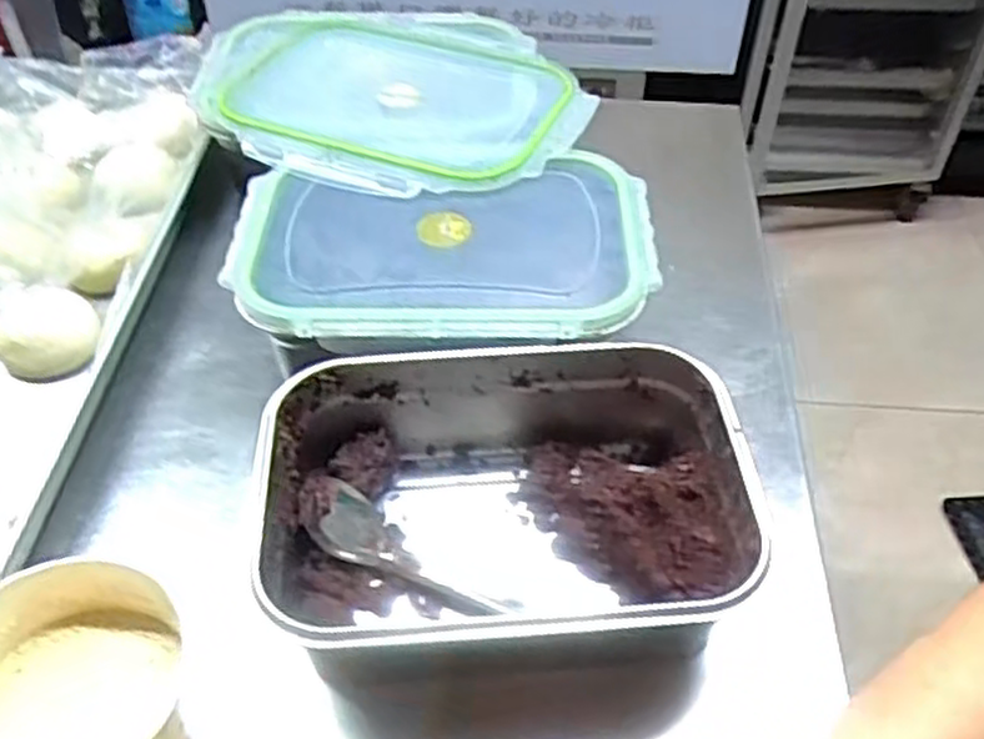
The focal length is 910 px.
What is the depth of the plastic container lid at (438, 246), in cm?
64.0
